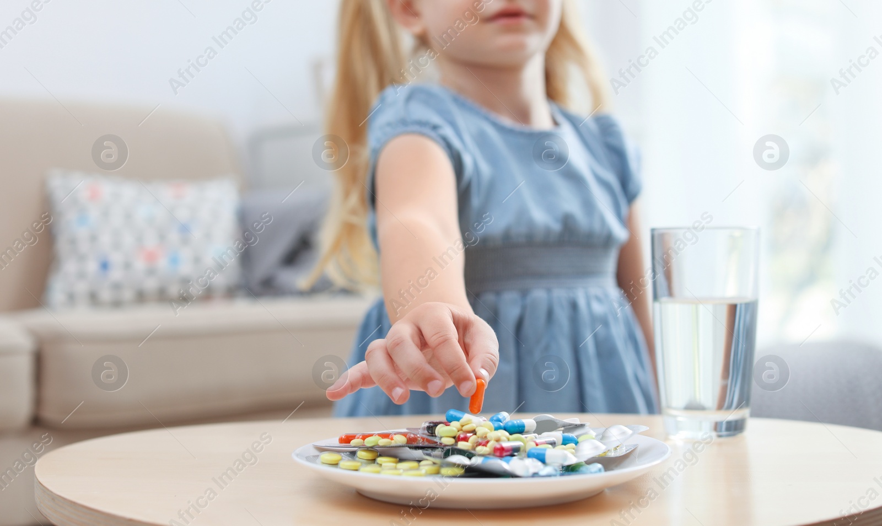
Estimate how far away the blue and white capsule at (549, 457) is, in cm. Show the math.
Edge pixels: (526, 456), (579, 461)
Actual span ≈ 3.2 cm
Apparent span = √((579 − 526)² + (461 − 456)²) = 53 px
Focal length ≈ 1920 px
Depth = focal length × actual span / apparent span = 1920 × 3.2 / 53 = 115.9 cm
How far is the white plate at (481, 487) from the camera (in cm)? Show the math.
Edge pixels: (295, 461), (669, 449)
Actual span ≈ 22.1 cm
Apparent span = √((669 − 295)² + (461 − 449)²) = 374 px
Depth = focal length × actual span / apparent span = 1920 × 22.1 / 374 = 113.5 cm
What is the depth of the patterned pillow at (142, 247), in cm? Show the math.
Edge pixels: (52, 235), (239, 235)
Actual span ≈ 30.3 cm
Apparent span = 239 − 52 = 187 px
Depth = focal length × actual span / apparent span = 1920 × 30.3 / 187 = 311.1 cm
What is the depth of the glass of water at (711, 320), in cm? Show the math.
Edge pixels: (704, 228), (704, 437)
Actual span ≈ 14.5 cm
Apparent span = 437 − 228 = 209 px
Depth = focal length × actual span / apparent span = 1920 × 14.5 / 209 = 133.2 cm
